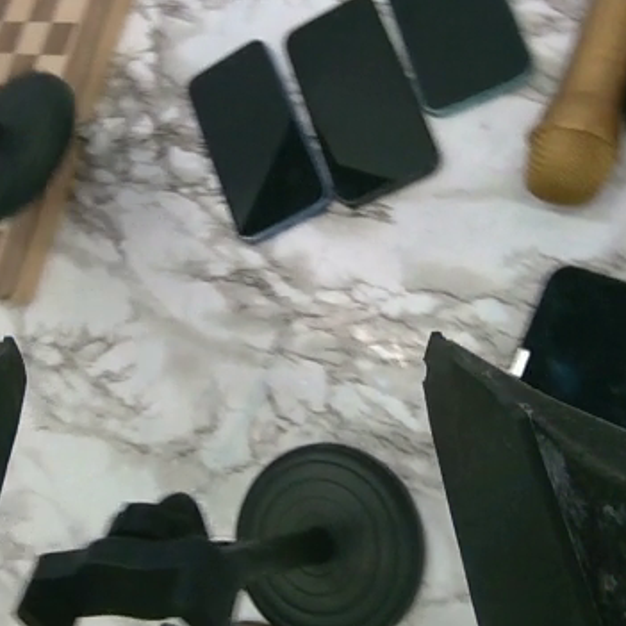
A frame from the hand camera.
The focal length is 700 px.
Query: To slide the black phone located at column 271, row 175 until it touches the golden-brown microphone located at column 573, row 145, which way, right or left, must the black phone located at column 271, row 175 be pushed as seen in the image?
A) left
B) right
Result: B
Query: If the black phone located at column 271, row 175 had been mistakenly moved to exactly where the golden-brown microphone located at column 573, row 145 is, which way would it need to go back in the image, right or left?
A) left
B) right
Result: A
